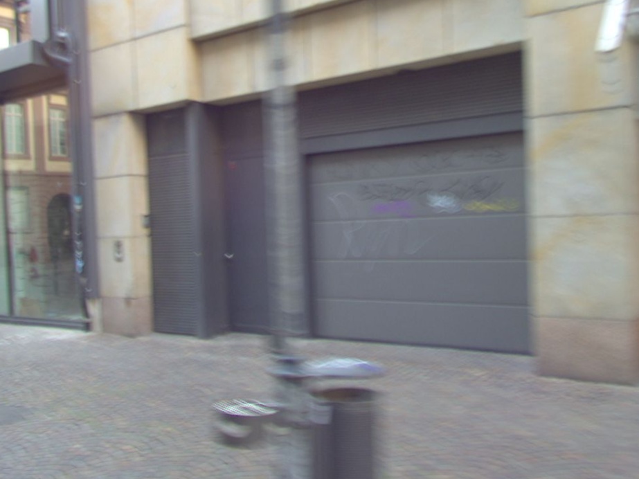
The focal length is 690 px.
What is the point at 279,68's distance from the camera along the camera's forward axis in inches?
113

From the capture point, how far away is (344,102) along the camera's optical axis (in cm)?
836

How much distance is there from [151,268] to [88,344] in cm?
135

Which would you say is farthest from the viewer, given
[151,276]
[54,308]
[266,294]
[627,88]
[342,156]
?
[54,308]

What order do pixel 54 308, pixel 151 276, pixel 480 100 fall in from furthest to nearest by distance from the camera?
1. pixel 54 308
2. pixel 151 276
3. pixel 480 100

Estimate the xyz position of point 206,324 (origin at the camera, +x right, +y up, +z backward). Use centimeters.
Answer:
(-151, -111, -913)

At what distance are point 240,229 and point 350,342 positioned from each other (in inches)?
86.5

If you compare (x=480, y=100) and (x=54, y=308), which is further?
(x=54, y=308)

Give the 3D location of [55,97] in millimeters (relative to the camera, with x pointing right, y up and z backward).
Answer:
(-4292, 2225, -11042)

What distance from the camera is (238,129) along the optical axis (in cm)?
931

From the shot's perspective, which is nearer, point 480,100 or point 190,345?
point 480,100

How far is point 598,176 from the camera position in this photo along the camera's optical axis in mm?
6076

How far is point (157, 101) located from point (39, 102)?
10.8ft

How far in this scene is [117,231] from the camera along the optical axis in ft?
32.0

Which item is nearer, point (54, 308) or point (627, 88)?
point (627, 88)

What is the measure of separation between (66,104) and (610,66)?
8480mm

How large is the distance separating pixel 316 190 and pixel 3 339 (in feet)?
17.3

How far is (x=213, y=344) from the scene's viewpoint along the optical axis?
8.88 meters

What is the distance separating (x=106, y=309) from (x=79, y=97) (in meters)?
2.99

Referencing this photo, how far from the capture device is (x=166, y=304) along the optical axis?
31.8 feet

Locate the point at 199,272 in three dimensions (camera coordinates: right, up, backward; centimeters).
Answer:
(-161, -42, -911)

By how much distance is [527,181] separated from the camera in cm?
725

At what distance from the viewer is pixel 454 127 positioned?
748 centimetres
